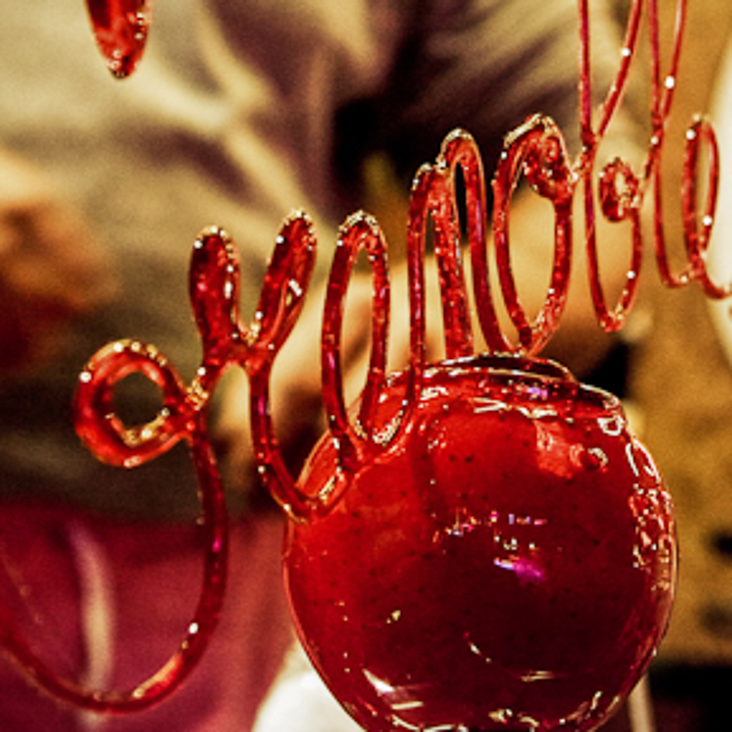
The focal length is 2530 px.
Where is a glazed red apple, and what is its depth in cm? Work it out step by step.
Pixel: (487, 561)
Edge pixels: (355, 718), (619, 409)
Size in pixels = √((619 - 355)² + (718 - 409)²) = 406 px
Actual size ≈ 9.0 cm
Distance = focal length × actual size / size in pixels = 2530 × 9.0 / 406 = 56.1 cm
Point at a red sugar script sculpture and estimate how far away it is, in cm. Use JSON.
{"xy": [447, 452], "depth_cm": 56.0}
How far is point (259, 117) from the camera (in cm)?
95.9
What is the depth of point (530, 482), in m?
0.559
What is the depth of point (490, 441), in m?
0.561
